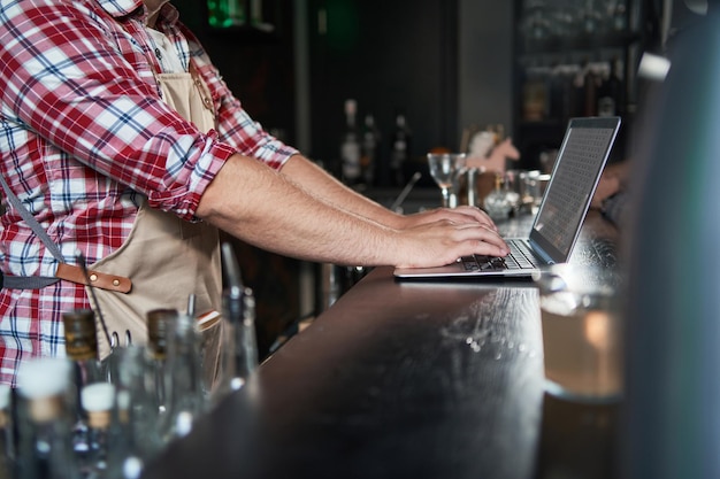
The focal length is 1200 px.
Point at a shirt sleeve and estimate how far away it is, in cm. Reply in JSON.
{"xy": [236, 114], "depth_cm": 199.5}
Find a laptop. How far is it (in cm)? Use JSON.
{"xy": [551, 210], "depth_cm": 172.8}
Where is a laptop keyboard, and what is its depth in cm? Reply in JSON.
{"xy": [503, 263], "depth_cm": 157.0}
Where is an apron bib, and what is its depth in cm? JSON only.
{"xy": [163, 244], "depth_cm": 163.9}
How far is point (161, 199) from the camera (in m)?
1.48
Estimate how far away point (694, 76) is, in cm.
91.8
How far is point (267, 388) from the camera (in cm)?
112.5
